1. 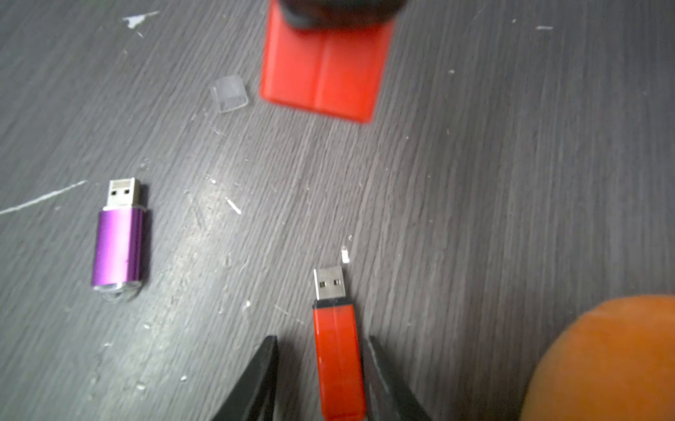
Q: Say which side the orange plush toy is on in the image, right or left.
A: Right.
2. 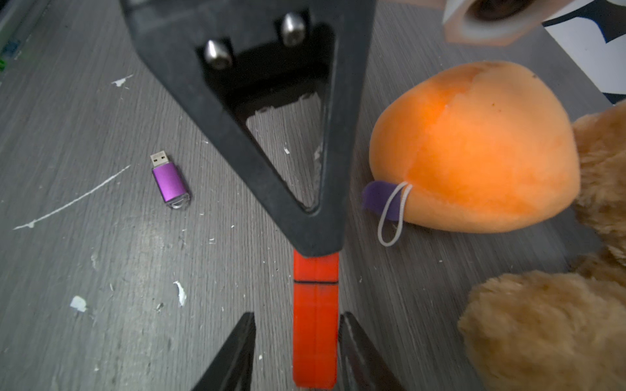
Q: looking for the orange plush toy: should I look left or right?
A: Right.
